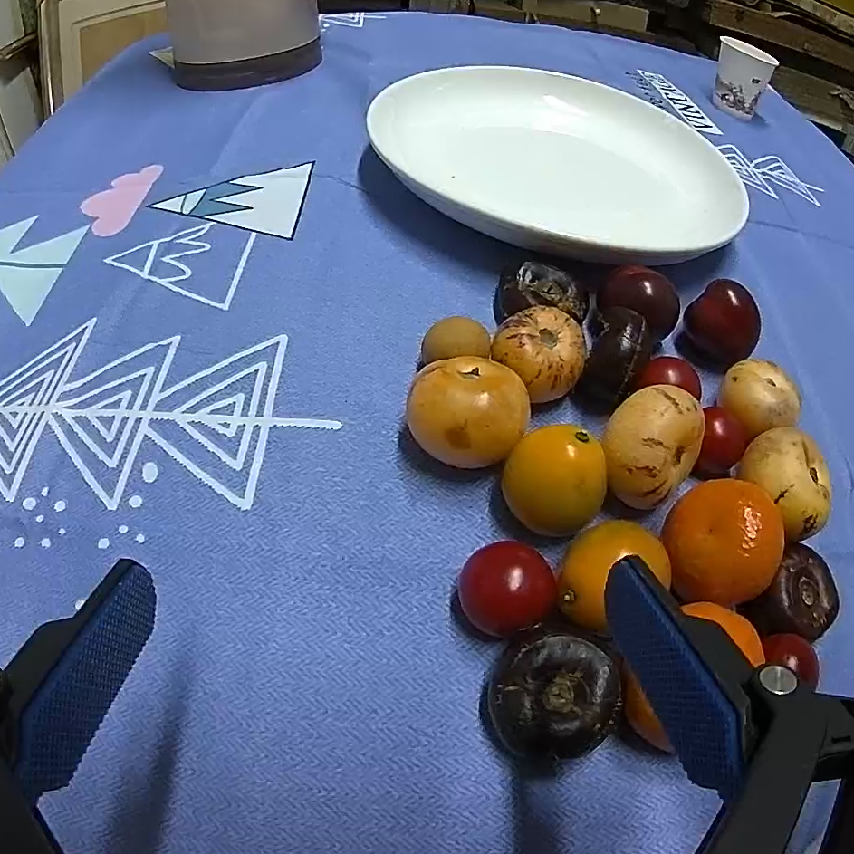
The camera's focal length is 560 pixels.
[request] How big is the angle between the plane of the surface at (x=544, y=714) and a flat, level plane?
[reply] roughly 9°
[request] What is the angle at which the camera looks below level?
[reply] roughly 55°
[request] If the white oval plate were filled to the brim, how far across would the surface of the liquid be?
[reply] roughly 24.8 centimetres
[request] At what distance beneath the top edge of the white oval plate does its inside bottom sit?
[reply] roughly 3.2 centimetres
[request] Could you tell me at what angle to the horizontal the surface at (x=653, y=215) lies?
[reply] roughly 3°
